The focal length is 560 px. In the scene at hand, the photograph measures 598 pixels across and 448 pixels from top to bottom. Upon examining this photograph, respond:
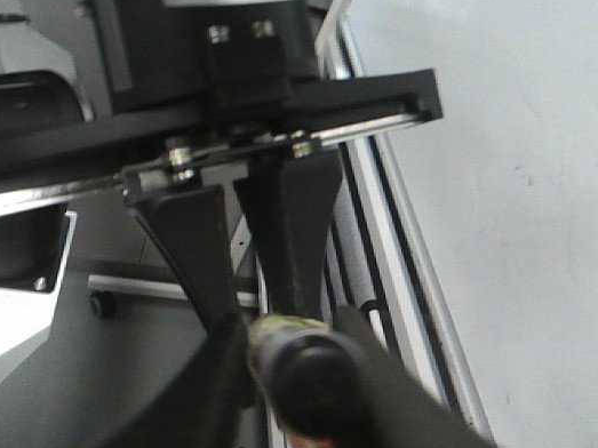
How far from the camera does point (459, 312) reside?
1.401ft

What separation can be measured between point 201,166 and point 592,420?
270mm

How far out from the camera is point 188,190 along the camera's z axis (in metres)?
0.146

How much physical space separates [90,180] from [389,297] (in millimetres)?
402

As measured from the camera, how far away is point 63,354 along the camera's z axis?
112.3 cm

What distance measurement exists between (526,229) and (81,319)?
1.027 meters

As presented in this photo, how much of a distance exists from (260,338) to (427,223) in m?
0.390

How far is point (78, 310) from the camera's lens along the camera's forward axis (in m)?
1.190

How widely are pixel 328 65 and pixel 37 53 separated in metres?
0.502

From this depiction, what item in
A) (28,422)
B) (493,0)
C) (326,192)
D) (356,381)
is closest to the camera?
(356,381)

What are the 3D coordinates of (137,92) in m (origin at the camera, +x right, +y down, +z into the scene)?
(-0.041, -0.034, 0.142)

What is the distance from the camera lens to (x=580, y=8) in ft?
1.181

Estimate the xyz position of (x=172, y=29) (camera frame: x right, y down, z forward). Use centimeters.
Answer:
(-3.2, -4.9, 13.8)

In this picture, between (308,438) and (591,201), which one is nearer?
(308,438)

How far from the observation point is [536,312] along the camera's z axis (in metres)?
0.354

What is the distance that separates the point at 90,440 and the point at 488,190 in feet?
2.998

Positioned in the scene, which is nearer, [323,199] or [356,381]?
[356,381]

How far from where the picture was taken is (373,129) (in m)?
0.176

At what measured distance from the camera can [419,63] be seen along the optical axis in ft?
1.787

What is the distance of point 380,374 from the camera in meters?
0.088

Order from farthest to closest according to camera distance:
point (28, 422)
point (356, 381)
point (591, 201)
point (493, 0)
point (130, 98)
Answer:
point (28, 422) > point (493, 0) > point (591, 201) > point (130, 98) > point (356, 381)

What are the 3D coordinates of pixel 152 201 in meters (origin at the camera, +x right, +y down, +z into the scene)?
(-0.038, -0.006, 0.144)

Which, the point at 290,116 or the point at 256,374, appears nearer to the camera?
the point at 256,374
